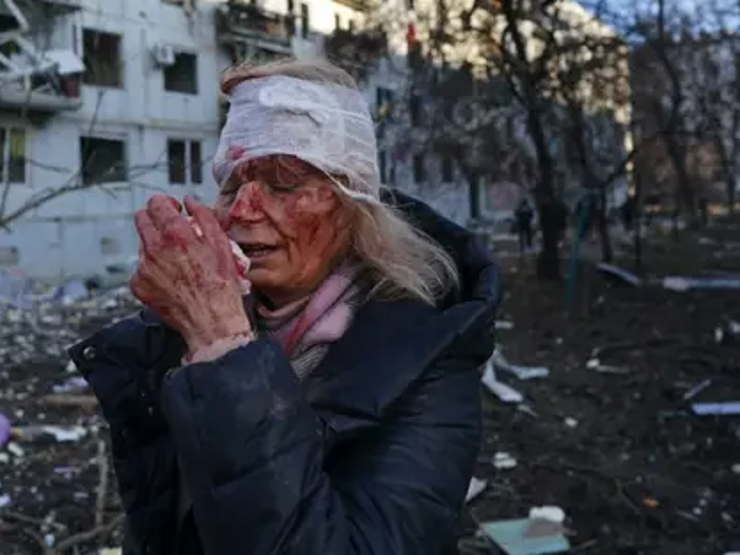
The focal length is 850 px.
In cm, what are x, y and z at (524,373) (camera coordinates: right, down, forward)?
(160, 100, 897)

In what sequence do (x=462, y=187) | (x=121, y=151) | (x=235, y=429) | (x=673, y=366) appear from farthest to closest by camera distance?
(x=462, y=187) → (x=673, y=366) → (x=121, y=151) → (x=235, y=429)

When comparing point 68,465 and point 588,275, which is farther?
point 588,275

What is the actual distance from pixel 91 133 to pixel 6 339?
526cm

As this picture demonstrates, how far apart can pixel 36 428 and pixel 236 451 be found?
236 inches

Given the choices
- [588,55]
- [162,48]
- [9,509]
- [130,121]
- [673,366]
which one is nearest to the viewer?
[162,48]

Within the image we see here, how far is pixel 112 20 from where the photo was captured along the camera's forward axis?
4.63m

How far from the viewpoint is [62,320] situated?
1189 cm

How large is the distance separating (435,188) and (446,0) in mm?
5372

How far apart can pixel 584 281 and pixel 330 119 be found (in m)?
13.6

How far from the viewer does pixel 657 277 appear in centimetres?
1664

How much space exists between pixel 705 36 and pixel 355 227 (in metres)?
23.1

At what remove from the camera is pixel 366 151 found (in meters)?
1.56

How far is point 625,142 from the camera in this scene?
25272 mm

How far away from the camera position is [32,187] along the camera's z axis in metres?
12.0

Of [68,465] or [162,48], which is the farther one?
[68,465]

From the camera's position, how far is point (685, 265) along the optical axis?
19852mm

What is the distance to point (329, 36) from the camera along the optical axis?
3443 mm

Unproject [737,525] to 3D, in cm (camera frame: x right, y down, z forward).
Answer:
(220, 149, 528)

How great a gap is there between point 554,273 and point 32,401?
10524 millimetres

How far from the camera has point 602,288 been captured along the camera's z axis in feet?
47.4

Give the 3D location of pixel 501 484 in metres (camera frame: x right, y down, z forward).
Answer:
(0.88, 1.39, 5.77)

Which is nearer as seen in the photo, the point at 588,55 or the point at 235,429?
the point at 235,429
